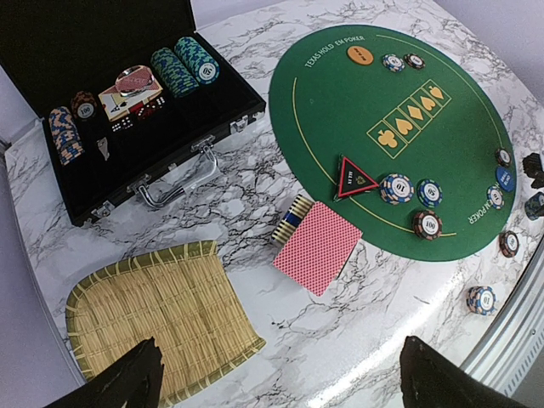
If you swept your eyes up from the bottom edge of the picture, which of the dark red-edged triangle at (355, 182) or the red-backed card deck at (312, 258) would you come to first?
the red-backed card deck
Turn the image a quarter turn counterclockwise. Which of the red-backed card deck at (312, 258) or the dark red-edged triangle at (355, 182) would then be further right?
the red-backed card deck
